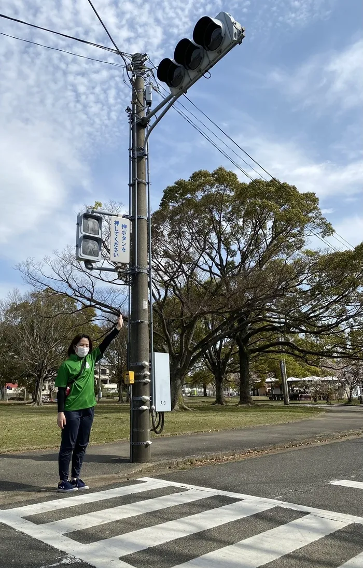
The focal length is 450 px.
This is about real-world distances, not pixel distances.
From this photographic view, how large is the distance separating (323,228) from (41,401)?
2935 centimetres

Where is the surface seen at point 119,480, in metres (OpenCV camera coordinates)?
(-0.86, 2.73, 6.28)

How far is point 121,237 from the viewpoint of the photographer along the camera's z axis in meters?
7.70

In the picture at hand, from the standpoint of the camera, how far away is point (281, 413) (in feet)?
70.3

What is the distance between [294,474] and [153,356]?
282 centimetres

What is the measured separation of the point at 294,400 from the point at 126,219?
1873 inches

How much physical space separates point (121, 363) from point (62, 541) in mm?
42867

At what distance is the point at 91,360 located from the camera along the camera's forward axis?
615cm

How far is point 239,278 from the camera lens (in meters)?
21.7

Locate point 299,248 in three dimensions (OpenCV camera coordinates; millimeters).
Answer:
(6632, -1988, 25359)

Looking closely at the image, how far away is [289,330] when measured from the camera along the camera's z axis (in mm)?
28547

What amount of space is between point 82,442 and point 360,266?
20.9 m

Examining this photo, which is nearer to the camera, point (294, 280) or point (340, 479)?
point (340, 479)

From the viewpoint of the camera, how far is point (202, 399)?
6188 cm

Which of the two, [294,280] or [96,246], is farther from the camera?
[294,280]

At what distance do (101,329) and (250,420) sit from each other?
20.6 m

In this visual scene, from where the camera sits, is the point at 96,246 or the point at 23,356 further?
the point at 23,356

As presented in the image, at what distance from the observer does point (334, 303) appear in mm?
25656

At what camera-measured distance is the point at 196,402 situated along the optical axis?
4334 cm

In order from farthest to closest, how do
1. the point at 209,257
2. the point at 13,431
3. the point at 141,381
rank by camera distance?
the point at 209,257 > the point at 13,431 > the point at 141,381

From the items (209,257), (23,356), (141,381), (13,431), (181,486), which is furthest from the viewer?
(23,356)

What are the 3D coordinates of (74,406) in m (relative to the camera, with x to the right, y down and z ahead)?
(-1.35, 1.54, 5.71)

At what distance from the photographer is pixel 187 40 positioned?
6371 mm
